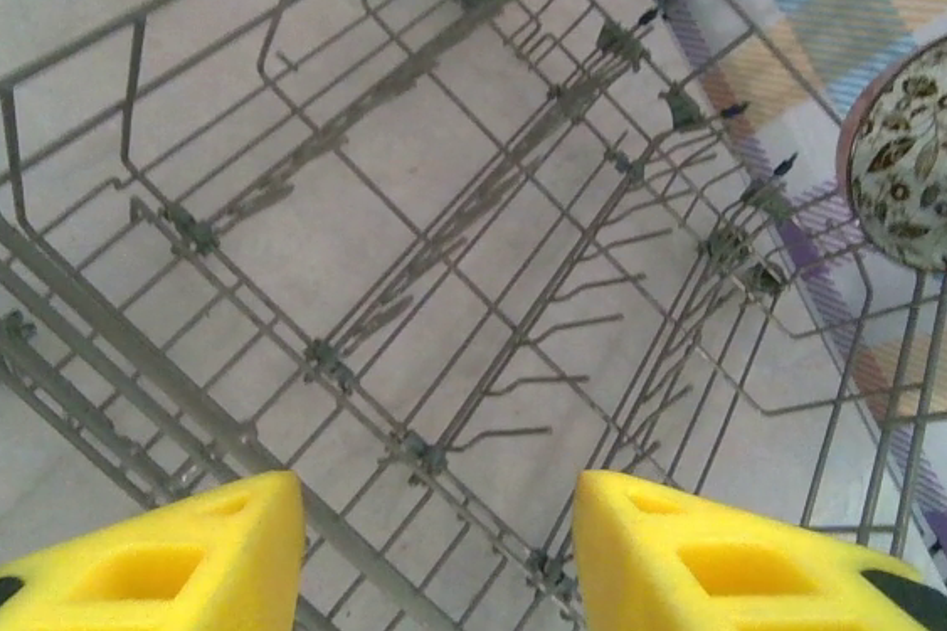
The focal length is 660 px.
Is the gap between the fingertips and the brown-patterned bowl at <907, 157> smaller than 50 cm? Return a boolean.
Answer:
true
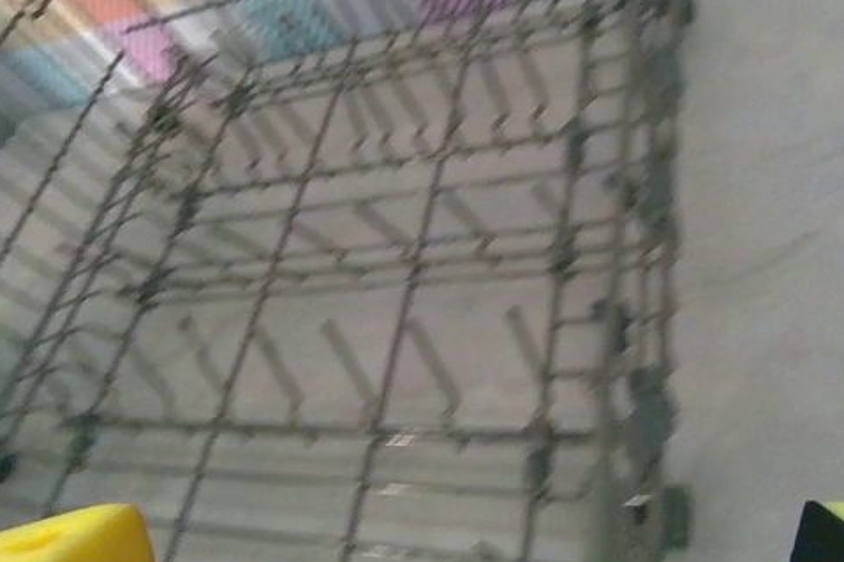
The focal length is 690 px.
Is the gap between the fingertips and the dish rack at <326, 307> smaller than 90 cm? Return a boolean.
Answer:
true
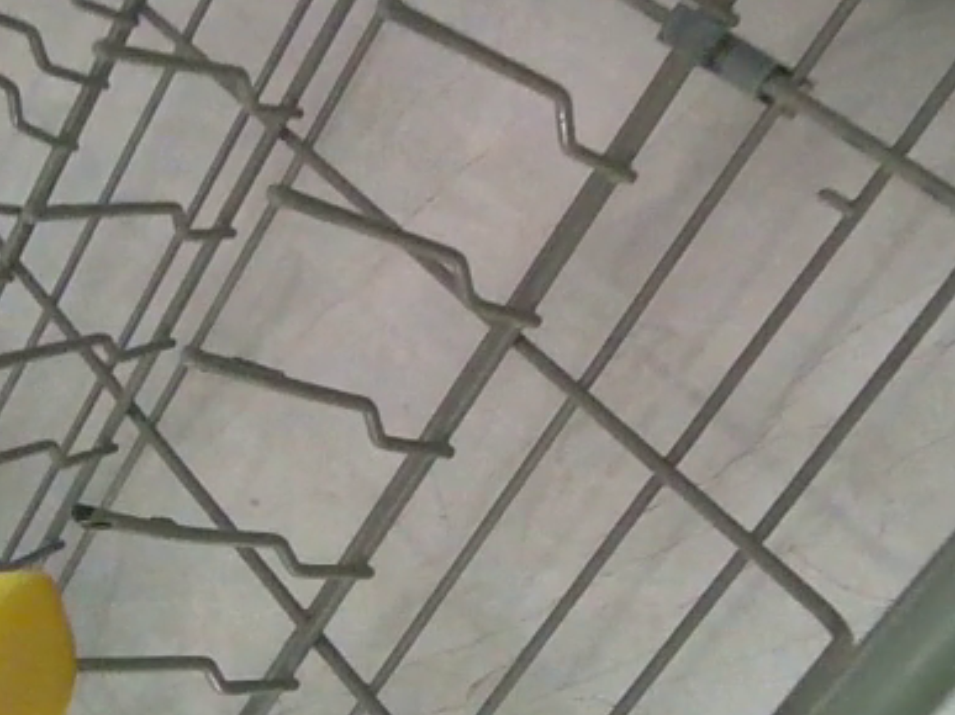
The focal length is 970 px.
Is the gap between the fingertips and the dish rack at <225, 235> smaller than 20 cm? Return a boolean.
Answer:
false
